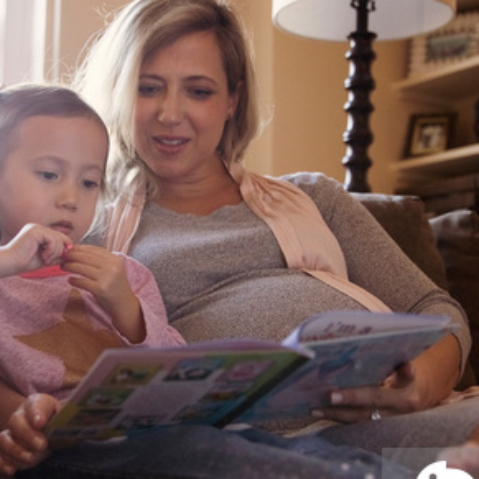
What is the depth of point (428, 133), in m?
4.04
